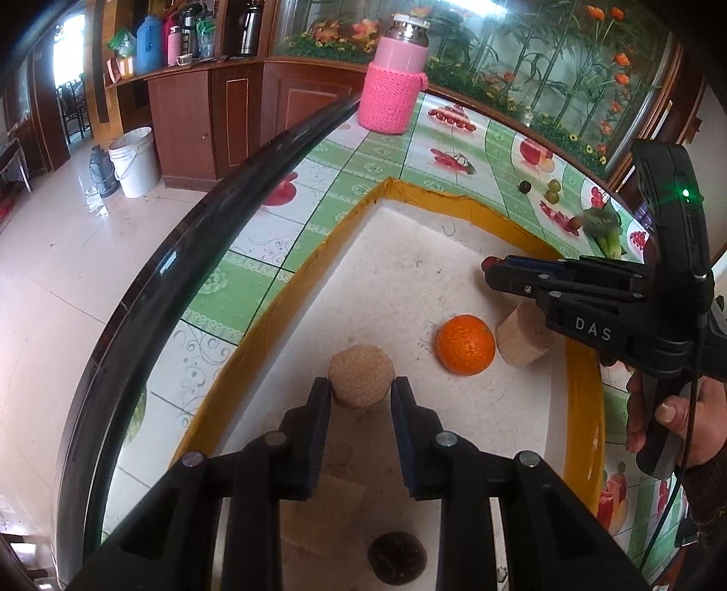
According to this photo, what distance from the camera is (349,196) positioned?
0.23 meters

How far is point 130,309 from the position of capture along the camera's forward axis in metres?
0.13

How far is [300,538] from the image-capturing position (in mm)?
77

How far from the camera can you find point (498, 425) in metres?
0.15

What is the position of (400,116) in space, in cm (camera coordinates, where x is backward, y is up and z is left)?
(-30.9, 26.8, -5.6)

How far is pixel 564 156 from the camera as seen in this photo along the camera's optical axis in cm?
85.6

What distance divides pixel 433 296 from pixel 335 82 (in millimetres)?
1187

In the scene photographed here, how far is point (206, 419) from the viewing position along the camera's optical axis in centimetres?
8.8

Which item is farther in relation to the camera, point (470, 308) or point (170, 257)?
point (470, 308)

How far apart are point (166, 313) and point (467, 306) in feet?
0.65

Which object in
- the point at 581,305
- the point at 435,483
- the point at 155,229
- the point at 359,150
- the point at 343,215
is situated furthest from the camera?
the point at 155,229

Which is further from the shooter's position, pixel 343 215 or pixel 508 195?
pixel 508 195

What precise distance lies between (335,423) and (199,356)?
81mm

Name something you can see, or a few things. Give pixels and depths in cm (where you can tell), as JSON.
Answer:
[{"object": "tan cork-like cylinder", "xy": [361, 379], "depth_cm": 11.5}, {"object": "dark round fruit", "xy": [397, 563]}, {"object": "white mat", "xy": [409, 273], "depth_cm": 19.4}, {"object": "orange", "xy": [465, 346], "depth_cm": 14.1}]

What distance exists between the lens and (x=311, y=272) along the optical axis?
141 millimetres

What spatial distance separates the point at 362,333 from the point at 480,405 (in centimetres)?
8.4

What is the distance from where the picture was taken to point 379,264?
19.2 centimetres

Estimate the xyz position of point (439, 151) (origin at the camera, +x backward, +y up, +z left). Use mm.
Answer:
(-341, 232, -116)
